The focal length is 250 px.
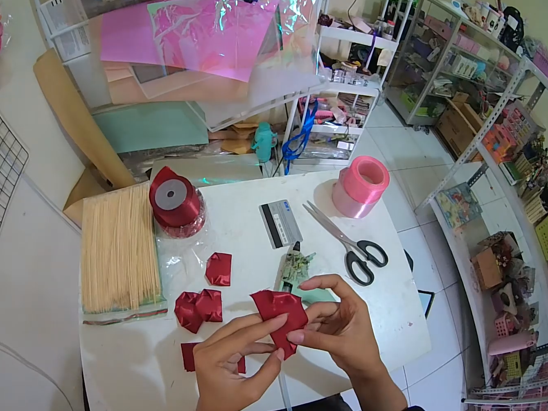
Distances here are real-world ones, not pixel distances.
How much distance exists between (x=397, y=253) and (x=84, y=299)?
1.782 feet

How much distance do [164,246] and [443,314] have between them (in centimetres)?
128.9

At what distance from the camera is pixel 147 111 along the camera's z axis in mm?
881

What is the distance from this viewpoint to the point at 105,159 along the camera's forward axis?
0.89 metres

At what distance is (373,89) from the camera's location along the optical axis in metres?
0.95

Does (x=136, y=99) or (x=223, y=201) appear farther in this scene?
(x=136, y=99)

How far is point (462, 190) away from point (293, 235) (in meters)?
1.28

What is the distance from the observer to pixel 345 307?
0.751 ft

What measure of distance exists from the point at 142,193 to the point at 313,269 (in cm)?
32.7

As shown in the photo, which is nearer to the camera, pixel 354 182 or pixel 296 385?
pixel 296 385

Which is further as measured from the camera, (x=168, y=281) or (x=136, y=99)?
(x=136, y=99)

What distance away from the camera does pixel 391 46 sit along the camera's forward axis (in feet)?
2.50

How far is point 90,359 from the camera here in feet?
0.86

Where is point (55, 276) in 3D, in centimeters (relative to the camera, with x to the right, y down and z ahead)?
(-97.1, 32.1, 77.5)

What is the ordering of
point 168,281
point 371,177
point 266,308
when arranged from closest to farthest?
1. point 266,308
2. point 168,281
3. point 371,177

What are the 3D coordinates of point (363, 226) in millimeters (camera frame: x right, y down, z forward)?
(163, 37, 438)

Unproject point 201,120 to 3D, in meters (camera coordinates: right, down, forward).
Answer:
(-0.304, -0.365, 1.001)

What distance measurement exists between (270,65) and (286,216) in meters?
0.60

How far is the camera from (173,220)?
34.6 centimetres

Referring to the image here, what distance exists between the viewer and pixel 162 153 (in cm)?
125.1

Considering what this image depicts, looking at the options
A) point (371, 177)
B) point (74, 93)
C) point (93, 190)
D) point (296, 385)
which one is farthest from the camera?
point (93, 190)

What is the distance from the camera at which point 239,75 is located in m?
0.80

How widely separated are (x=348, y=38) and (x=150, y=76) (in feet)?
2.42
